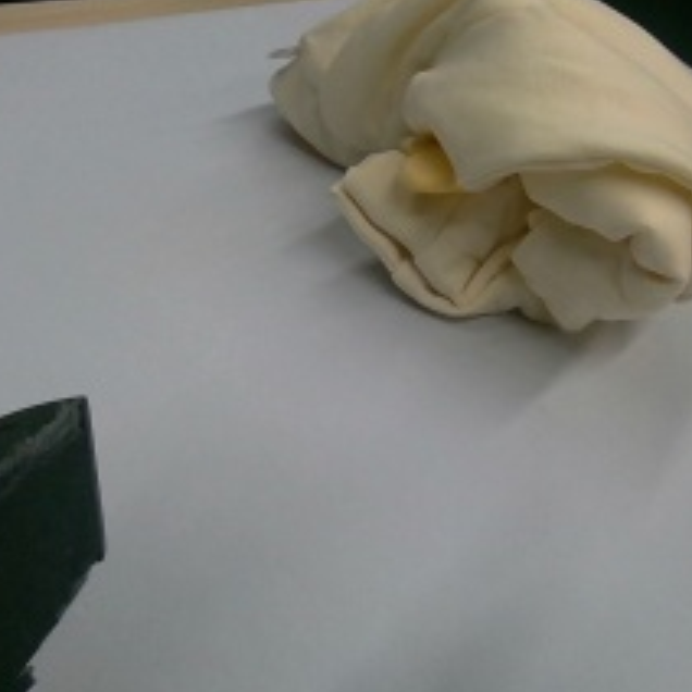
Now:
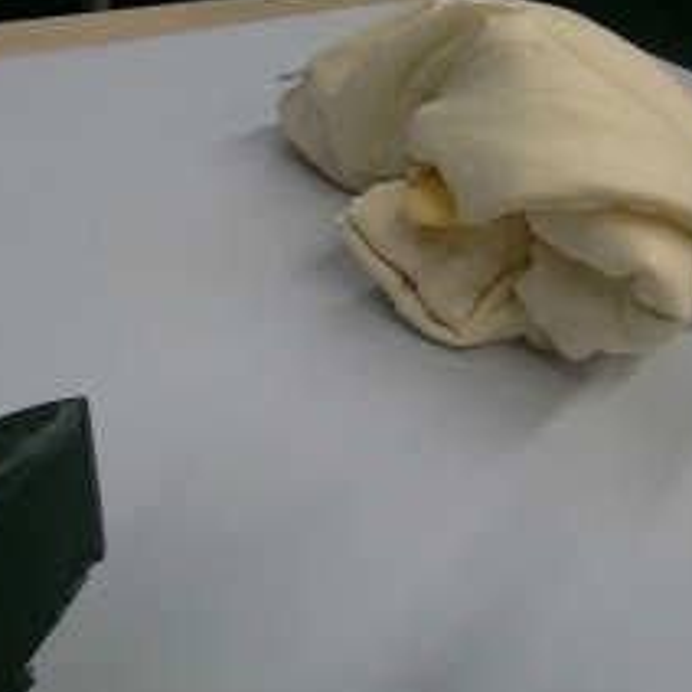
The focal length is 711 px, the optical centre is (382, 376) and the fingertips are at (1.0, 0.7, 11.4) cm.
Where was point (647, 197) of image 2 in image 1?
[645, 157]
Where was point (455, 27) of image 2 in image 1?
out of view
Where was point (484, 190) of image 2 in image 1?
[482, 153]
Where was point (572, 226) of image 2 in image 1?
[570, 189]
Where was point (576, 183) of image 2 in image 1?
[574, 143]
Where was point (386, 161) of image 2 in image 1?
[380, 135]
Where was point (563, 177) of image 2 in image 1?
[561, 138]
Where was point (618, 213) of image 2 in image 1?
[616, 175]
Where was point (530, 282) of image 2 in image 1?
[526, 250]
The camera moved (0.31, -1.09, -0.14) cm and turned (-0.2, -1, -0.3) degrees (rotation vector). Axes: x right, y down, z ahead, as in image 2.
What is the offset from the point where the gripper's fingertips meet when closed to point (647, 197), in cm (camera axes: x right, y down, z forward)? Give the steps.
In image 1: (645, 157)
Lens distortion: small
With the camera's turn undone = (645, 157) rotated by (0.2, 1, 0.3) degrees = (661, 154)
Shift in y = 154 − 197 = -43 px
Pixels from centre = 154 − 376 = -222 px
Depth = (focal length × move down − pixels from centre × move ahead) / shift = (711 × (-1.09) − (-222) × (-0.14)) / (-43) = (-774.99 − 31.08) / (-43) = -806.07 / (-43) = 18.7 cm
Right of the camera = (x − centre x) × depth / focal length = (647 − 382) × 18.7 / 711 = 7.0 cm
Down from the camera = (y − centre y) × depth / focal length = (197 − 376) × 18.7 / 711 = -4.7 cm
From the fingertips = (right, down, depth) − fingertips = (7.0, -4.7, 18.7) − (1.0, 0.7, 11.4) = (6.0, -5.4, 7.3) cm
Is that point where the fingertips would close? no
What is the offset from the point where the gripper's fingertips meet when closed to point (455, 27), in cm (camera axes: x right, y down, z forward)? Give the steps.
In image 1: out of view, so can't triangulate
Depth ≈ 24.4 cm
Right of the camera = (x − centre x) × depth / focal length = (455 − 382) × 24.4 / 711 = 2.5 cm
Down from the camera = (y − centre y) × depth / focal length = (27 − 376) × 24.4 / 711 = -12.0 cm
From the fingertips = (right, down, depth) − fingertips = (2.5, -12.0, 24.4) − (1.0, 0.7, 11.4) = (1.5, -12.7, 13.0) cm
Is that point where the fingertips would close? no
